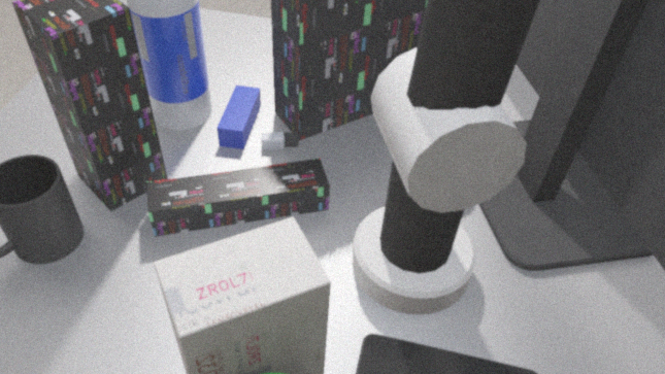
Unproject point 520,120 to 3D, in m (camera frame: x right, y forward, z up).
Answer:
(0.238, 0.756, 0.085)

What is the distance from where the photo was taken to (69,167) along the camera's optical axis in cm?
65.7

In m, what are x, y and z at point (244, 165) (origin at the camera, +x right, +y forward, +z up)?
(-0.102, 0.673, 0.025)

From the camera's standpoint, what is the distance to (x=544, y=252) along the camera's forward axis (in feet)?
1.93

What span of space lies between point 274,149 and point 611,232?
1.239 ft

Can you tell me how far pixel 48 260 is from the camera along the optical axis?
1.826 ft

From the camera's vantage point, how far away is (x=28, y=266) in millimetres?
556

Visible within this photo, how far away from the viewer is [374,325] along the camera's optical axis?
530mm

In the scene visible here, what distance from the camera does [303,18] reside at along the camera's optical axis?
23.43 inches

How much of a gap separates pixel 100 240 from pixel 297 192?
8.18 inches

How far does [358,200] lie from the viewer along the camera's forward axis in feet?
2.10

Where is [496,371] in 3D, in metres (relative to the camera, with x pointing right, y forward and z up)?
(0.139, 0.494, -0.157)

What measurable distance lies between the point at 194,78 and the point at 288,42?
0.12m

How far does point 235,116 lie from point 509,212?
0.33 m

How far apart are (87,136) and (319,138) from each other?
27.6 centimetres

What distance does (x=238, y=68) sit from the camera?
0.81 meters

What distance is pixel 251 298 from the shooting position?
331mm
